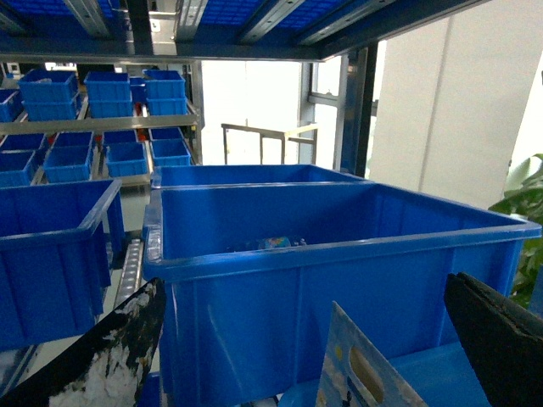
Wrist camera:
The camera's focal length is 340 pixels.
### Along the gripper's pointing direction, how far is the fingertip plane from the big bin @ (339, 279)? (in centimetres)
18.7cm

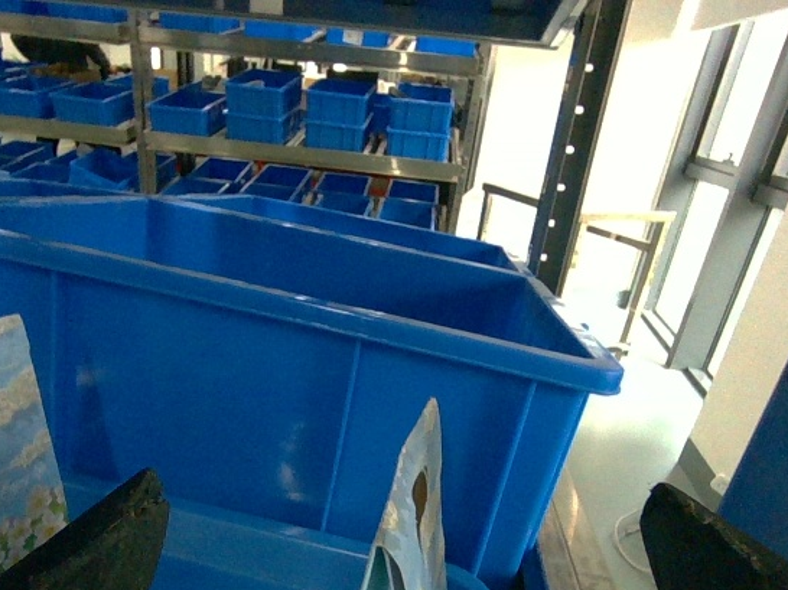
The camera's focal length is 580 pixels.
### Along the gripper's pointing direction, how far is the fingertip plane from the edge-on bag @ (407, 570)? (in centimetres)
3.9cm

